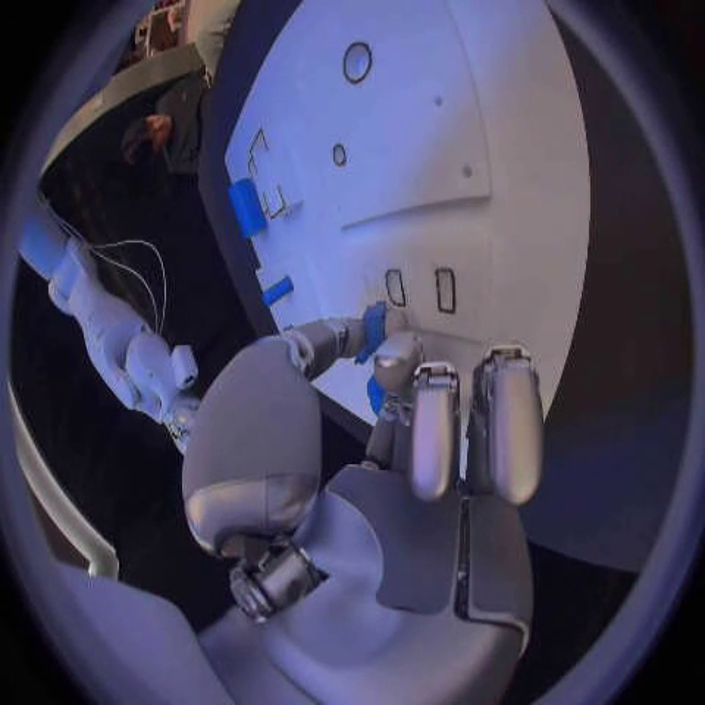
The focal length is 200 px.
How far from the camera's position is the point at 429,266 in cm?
11.3

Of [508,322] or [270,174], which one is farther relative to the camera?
[270,174]

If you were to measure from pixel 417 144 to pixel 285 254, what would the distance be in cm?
19.5

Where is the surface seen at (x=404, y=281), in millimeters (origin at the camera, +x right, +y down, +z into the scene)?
(32, -40, 131)

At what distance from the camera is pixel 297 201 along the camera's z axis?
0.160 meters

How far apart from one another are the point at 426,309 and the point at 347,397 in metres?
0.224

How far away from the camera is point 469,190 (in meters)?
0.076

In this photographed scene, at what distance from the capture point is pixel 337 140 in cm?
10.4

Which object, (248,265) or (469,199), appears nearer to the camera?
(469,199)

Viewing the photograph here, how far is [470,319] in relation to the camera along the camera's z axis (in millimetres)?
110

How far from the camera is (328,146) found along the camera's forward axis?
11.1 cm

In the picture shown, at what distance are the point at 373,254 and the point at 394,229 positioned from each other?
0.081ft

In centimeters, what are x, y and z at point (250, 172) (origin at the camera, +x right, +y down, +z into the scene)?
(-12.5, -16.9, 17.4)

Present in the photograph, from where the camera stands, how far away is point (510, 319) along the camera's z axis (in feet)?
0.317

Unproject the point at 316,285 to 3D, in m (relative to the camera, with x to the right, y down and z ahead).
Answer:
(-0.046, -0.061, 0.215)

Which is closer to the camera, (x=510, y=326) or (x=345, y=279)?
(x=510, y=326)

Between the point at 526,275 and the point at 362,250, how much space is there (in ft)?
0.374

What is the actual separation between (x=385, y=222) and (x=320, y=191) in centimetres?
6.6

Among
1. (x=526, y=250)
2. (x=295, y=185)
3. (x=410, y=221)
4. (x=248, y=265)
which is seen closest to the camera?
(x=526, y=250)

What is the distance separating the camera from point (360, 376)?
0.841ft

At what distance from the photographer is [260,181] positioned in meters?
0.166

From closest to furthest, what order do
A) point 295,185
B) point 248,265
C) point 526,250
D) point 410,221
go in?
point 526,250 → point 410,221 → point 295,185 → point 248,265

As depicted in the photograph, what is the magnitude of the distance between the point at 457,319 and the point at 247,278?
0.460 meters
